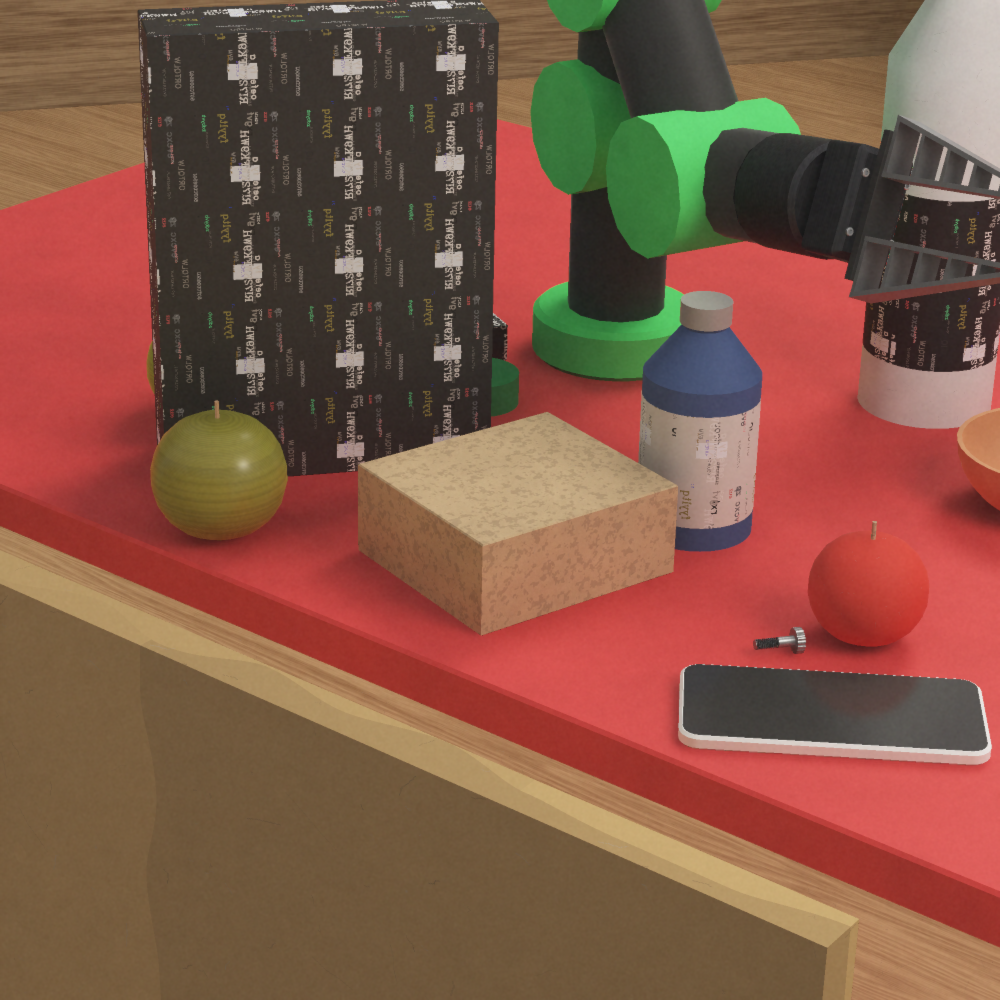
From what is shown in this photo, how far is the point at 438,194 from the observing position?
57.29 inches

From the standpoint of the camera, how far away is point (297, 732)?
0.907 m

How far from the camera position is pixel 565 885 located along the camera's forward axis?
2.777 feet

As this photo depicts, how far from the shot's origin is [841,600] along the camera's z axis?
4.285 ft

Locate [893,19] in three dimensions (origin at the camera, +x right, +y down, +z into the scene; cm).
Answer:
(76.1, -92.9, 475.6)

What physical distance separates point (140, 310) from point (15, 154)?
247.1 centimetres

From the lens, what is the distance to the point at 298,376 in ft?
4.875

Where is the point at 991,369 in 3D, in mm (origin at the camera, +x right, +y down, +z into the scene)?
(320, -85, 1603)

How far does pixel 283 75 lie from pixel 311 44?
24 mm

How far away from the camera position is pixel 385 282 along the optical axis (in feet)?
4.829

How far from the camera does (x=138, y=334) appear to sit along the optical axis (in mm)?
1717

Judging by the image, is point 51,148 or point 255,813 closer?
point 255,813

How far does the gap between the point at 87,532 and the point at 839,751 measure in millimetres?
484

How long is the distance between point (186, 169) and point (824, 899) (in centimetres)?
109.7

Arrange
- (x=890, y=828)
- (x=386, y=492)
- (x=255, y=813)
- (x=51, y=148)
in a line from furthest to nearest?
(x=51, y=148), (x=386, y=492), (x=890, y=828), (x=255, y=813)

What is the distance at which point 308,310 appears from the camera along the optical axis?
146.9cm

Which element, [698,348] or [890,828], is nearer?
[890,828]
